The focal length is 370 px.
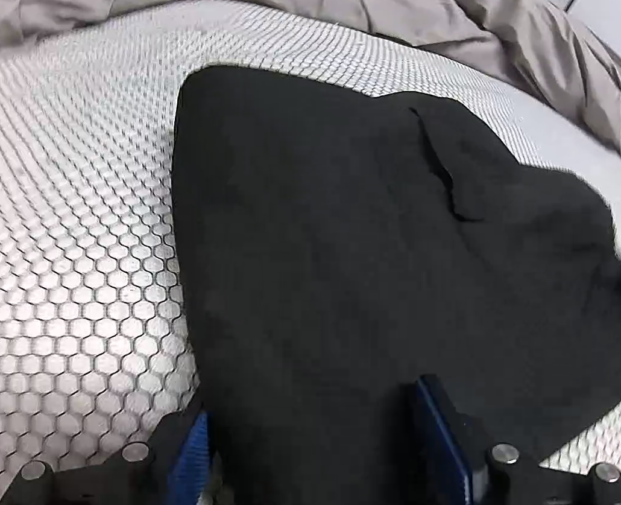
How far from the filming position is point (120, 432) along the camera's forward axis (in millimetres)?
94

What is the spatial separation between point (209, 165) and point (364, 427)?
4.25 inches

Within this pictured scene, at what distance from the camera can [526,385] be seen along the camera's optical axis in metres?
0.128

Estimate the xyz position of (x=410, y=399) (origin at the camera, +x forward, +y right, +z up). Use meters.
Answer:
(0.103, 0.030, -0.044)

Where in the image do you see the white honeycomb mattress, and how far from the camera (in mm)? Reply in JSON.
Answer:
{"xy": [29, 237], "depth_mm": 123}

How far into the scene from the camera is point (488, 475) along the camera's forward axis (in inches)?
2.49

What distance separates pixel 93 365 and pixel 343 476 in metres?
0.085

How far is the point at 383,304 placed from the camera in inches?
4.75

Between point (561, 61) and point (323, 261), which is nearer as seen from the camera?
point (323, 261)

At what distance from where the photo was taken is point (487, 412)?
0.378ft

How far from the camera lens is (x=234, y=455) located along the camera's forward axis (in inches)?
3.37

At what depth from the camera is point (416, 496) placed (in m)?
0.086

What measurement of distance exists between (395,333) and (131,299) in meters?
0.093

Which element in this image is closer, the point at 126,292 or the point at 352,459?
the point at 352,459

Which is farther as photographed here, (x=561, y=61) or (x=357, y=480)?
(x=561, y=61)

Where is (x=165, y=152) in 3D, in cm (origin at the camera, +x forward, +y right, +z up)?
(18.0, -7.5, 5.3)

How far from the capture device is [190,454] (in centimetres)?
7.3

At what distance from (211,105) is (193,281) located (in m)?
0.085
